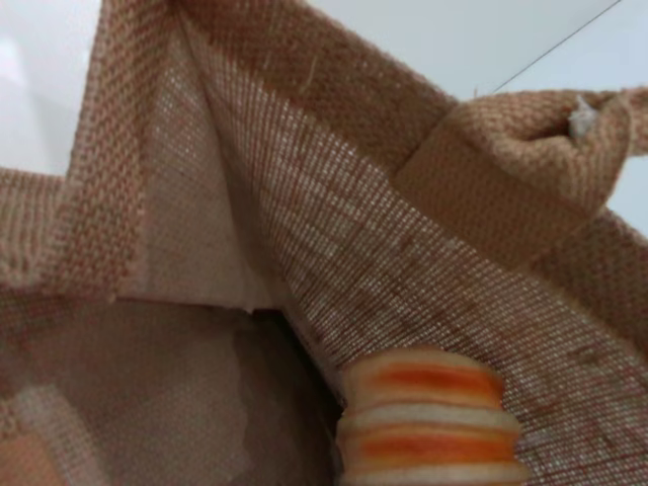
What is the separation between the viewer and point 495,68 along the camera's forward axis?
23.59 inches

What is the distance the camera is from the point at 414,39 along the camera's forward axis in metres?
0.555

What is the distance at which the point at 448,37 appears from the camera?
56.5cm

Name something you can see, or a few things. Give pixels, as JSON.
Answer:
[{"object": "woven bag wall", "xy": [305, 203]}]
